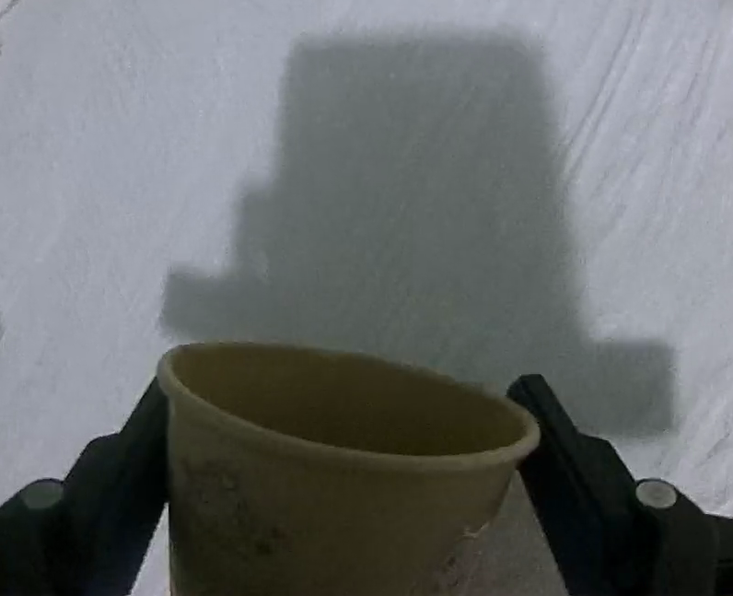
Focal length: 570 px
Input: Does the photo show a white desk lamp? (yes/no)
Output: No
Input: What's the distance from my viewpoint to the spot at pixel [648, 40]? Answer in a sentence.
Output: The spot at pixel [648, 40] sits 0.157 m from the camera.
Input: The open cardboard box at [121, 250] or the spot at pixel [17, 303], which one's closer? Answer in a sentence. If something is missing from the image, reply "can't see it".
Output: can't see it
